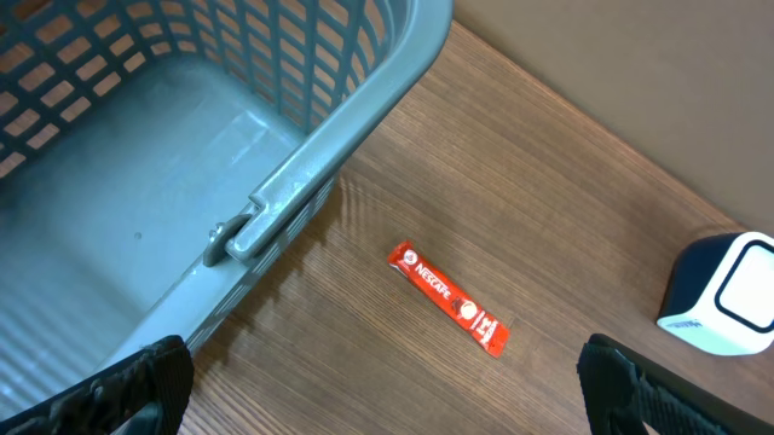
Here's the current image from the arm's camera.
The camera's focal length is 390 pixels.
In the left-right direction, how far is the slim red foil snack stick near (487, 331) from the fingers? 10.8 centimetres right
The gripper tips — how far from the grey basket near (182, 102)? 41.8 centimetres
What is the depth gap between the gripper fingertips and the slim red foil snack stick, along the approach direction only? 25.3 centimetres
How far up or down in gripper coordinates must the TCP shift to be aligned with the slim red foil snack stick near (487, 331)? 22.2 centimetres down
